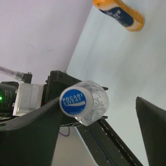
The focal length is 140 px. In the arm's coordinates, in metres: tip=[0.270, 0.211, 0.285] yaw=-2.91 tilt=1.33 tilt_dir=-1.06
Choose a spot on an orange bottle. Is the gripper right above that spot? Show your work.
Orange bottle: at (121, 14)
Where the gripper would land: (99, 99)
Gap right in the image ≈ -0.079 m (measured in the arm's xy plane; from this camera angle, the point appears right of the landing spot)
Gap up in the image ≈ 0.287 m
Image right, in the arm's axes = (cos(yaw), sin(yaw)) = (cos(-2.91), sin(-2.91)) = (-0.973, -0.230)
Image up, in the arm's axes = (-sin(yaw), cos(yaw)) = (0.230, -0.973)
Move = gap right * image right + gap up * image up = -0.079 * (-0.973, -0.230) + 0.287 * (0.230, -0.973) = (0.143, -0.261) m
New position = tip + move = (0.270, 0.211) + (0.143, -0.261) = (0.413, -0.050) m
Distance to move = sqrt(0.143^2 + (-0.261)^2) = 0.298 m
Lined up (within 0.02 m)? 0.298 >= 0.02, so no
